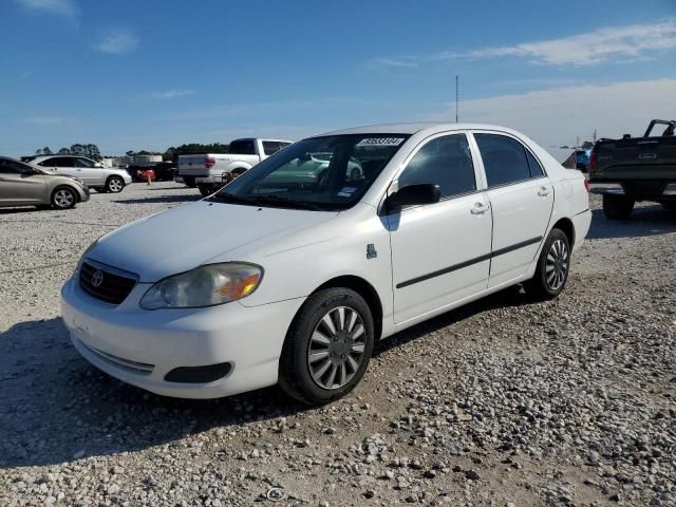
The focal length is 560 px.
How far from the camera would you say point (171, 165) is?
32062 mm

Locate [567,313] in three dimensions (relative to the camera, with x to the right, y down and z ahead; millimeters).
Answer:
(2027, 527, 4938)

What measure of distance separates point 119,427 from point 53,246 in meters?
6.21

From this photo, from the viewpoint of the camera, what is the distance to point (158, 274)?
2949 mm

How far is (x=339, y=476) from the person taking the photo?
2662 mm

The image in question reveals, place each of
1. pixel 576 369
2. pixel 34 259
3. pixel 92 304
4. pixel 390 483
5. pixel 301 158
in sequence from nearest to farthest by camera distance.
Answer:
pixel 390 483
pixel 92 304
pixel 576 369
pixel 301 158
pixel 34 259

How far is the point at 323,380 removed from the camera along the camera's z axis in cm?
325

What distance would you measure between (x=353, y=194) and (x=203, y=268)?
116 centimetres

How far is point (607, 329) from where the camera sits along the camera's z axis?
4.50 metres

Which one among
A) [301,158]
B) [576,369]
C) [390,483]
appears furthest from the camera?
[301,158]

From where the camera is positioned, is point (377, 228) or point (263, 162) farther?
point (263, 162)

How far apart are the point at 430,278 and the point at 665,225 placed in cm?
804

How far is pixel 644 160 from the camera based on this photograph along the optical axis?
30.8ft

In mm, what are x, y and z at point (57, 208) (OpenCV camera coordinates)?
(-7432, -1190, 14828)

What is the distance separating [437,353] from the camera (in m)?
4.07

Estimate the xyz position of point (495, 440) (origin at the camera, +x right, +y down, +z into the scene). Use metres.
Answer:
(0.82, 0.98, 2.91)

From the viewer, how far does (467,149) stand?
172 inches

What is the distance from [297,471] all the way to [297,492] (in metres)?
0.17

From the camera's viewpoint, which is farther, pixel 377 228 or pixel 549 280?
pixel 549 280

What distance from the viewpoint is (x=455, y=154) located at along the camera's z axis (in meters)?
4.26

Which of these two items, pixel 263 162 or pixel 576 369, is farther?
pixel 263 162

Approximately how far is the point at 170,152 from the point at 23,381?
2207 inches

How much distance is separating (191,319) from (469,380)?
184cm
